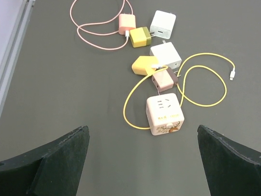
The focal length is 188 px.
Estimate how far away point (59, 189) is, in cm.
9.9
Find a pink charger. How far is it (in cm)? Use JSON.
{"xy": [126, 22], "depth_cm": 45.4}
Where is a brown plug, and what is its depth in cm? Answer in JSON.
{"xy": [163, 80], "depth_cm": 39.4}
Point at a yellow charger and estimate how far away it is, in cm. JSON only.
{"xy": [144, 65], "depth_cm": 39.6}
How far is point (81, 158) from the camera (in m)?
0.132
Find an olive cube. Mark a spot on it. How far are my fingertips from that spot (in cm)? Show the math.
Where the fingertips would meet: pixel (142, 130), depth ≈ 14.9 cm
Olive cube: pixel (140, 36), depth ≈ 44.2 cm
Forward = object depth - fingertip depth = 44.2 - 14.9 = 29.3 cm
Right of the fingertips ≈ -0.4 cm
Down from the fingertips ≈ -18.2 cm
Total distance = sqrt(forward^2 + right^2 + down^2) = sqrt(29.3^2 + (-0.4)^2 + (-18.2)^2) = 34.5 cm
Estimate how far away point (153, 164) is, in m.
0.349
